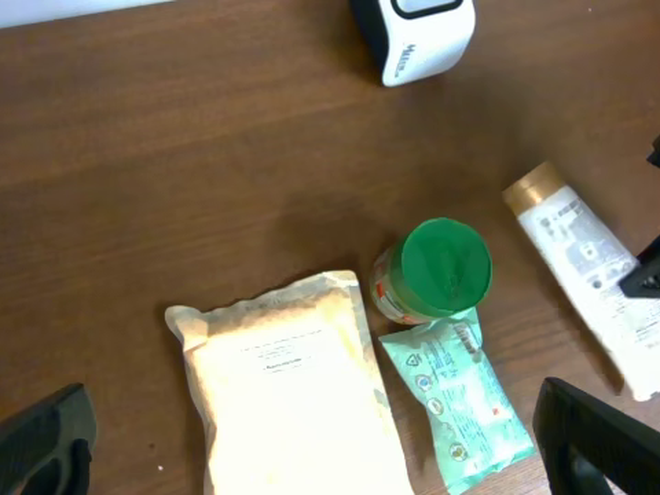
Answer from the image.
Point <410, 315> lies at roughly 328 mm from the camera.
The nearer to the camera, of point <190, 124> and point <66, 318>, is point <66, 318>.
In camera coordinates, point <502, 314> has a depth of 391 mm.
